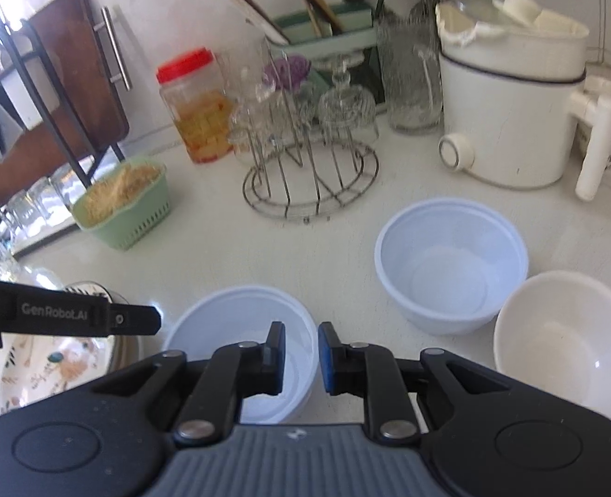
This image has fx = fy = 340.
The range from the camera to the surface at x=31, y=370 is 26.8 cm.
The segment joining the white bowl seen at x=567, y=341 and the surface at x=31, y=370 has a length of 51.1 cm.
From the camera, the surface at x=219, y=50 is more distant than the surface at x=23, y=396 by 23.5 cm.
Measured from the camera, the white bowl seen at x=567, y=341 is 20.4 cm away.
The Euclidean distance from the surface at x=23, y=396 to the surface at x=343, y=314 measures 34.9 cm.
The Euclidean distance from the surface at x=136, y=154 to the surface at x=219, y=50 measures 26.0 cm.
